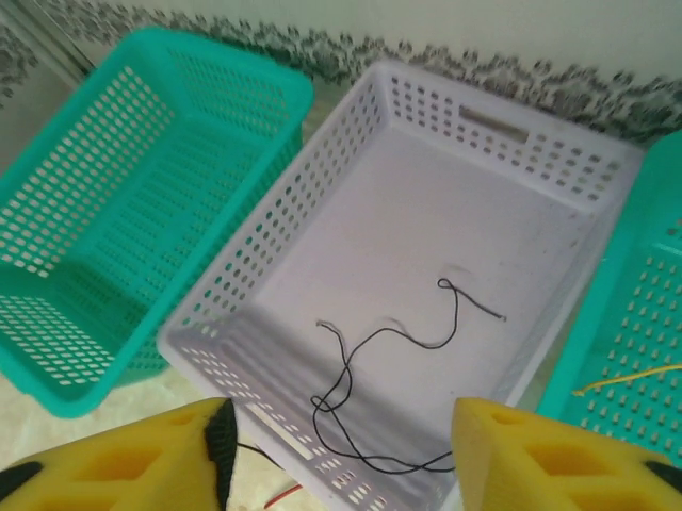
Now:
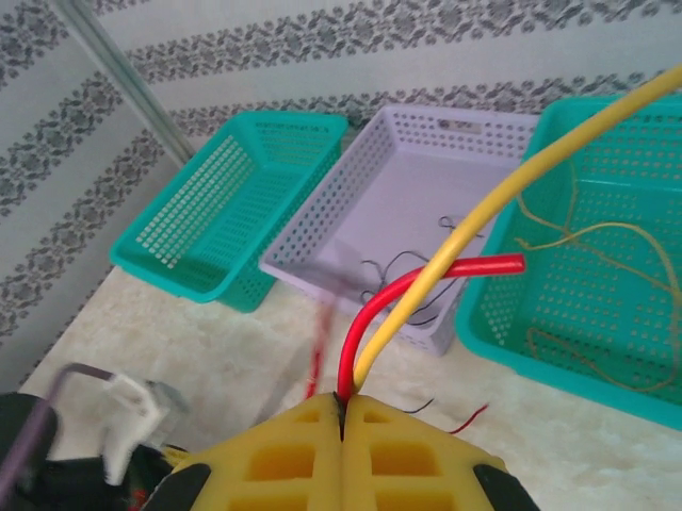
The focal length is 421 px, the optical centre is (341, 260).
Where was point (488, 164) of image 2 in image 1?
[522, 183]
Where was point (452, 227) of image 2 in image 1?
[458, 290]
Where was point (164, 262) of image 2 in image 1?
[32, 270]
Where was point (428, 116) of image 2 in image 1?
[446, 96]
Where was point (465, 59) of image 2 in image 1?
[531, 15]
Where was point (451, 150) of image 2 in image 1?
[470, 149]
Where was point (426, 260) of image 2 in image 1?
[417, 344]
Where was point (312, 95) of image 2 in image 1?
[261, 18]
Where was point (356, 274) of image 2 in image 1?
[307, 340]
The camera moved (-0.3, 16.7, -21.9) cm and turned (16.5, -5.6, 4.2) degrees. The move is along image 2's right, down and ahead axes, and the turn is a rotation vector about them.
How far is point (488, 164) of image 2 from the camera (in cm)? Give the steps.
Same point in image 1: (522, 183)
Lens distortion: small
Without the rotation = (522, 183) rotated by (-16.5, 5.6, -4.2) degrees = (568, 289)
Parallax in y = 289 - 164 = 125 px
Pixels from centre = 289 - 260 = 29 px
Depth = (focal length · move down - pixels from centre · move ahead) / parallax = (421 · 16.7 - 29 · (-21.9)) / 125 = (7030.7 - (-635.1)) / 125 = 7665.8 / 125 = 61.3 cm
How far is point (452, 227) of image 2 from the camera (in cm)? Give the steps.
Same point in image 1: (458, 290)
Lens distortion: small
Without the rotation = (458, 290) rotated by (-16.5, 5.6, -4.2) degrees = (520, 410)
Parallax in y = 410 - 227 = 183 px
Pixels from centre = 410 - 260 = 150 px
Depth = (focal length · move down - pixels from centre · move ahead) / parallax = (421 · 16.7 - 150 · (-21.9)) / 183 = (7030.7 - (-3285)) / 183 = 10315.7 / 183 = 56.4 cm
